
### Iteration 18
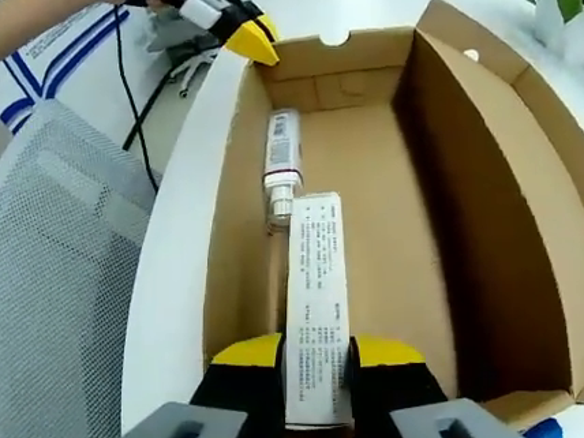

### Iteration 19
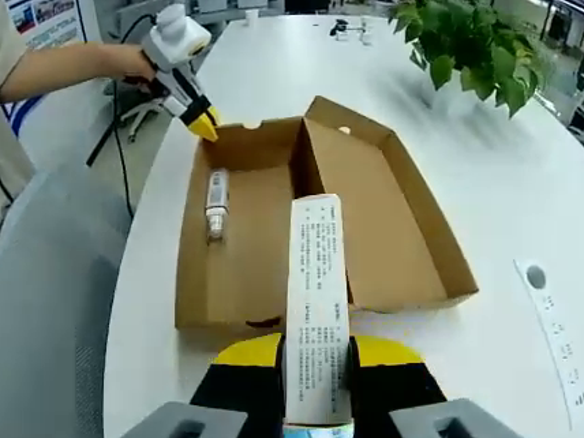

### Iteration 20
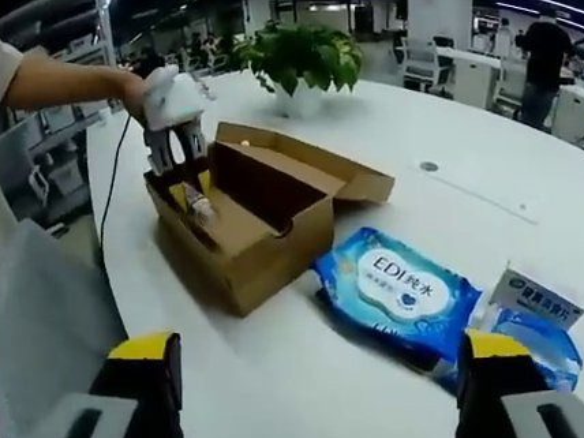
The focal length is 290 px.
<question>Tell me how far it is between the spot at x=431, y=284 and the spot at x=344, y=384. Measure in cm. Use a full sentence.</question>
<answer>The vector from the spot at x=431, y=284 to the spot at x=344, y=384 has a length of 14.0 centimeters.</answer>
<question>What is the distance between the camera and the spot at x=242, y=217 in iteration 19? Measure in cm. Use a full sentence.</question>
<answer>The spot at x=242, y=217 in iteration 19 has a depth from the camera of 40.0 centimeters.</answer>
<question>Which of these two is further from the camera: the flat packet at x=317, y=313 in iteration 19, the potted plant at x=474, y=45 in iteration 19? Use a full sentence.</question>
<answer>Seen from the camera, of the flat packet at x=317, y=313 in iteration 19 and the potted plant at x=474, y=45 in iteration 19 the further one is the potted plant.</answer>
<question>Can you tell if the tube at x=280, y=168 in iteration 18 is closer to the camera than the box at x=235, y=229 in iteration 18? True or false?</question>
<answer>false</answer>
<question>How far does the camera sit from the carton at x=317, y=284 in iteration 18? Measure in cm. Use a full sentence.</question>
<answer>The distance between the camera and the carton at x=317, y=284 in iteration 18 comes out to 12.6 centimeters.</answer>
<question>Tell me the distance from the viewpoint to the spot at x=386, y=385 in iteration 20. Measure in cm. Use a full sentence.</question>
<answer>The spot at x=386, y=385 in iteration 20 lies at roughly 23.4 centimeters from the camera.</answer>
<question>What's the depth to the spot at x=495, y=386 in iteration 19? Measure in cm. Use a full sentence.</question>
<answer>Along the camera's viewing axis, the spot at x=495, y=386 in iteration 19 is 22.6 centimeters out.</answer>
